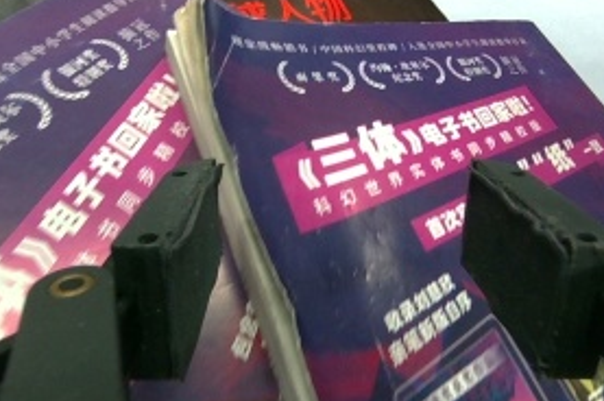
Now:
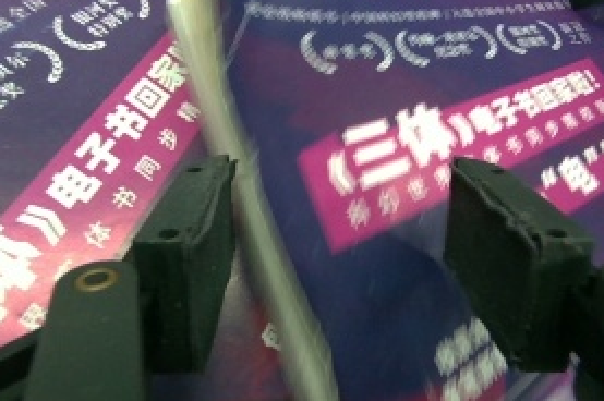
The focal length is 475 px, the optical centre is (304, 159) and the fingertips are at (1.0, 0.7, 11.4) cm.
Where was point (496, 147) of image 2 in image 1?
[441, 156]
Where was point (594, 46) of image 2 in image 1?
[529, 77]
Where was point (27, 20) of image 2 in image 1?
[18, 74]
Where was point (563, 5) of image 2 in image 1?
[504, 42]
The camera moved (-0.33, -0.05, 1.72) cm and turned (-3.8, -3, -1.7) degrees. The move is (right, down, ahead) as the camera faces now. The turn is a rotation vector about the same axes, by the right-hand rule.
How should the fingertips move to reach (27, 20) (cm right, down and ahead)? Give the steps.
In image 1: (18, 74)
Lens distortion: small
Without the rotation = (18, 74) rotated by (3.8, 3, 1.7) degrees = (50, 36)
Shift in x = 50 - 27 = 23 px
Pixels from centre = 50 - 304 = -254 px
Depth = (focal length · move right - pixels from centre · move ahead) / shift = (475 · (-0.33) - (-254) · 1.72) / 23 = (-156.75 - (-436.88)) / 23 = 280.13 / 23 = 12.2 cm
Right of the camera = (x - centre x) · depth / focal length = (27 - 304) · 12.2 / 475 = -7.1 cm
Down from the camera = (y - centre y) · depth / focal length = (20 - 159) · 12.2 / 475 = -3.6 cm
From the fingertips = (right, down, depth) - fingertips = (-7.1, -3.6, 12.2) - (1.0, 0.7, 11.4) = (-8.1, -4.3, 0.8) cm
If I closed now, would that point be between the fingertips? no
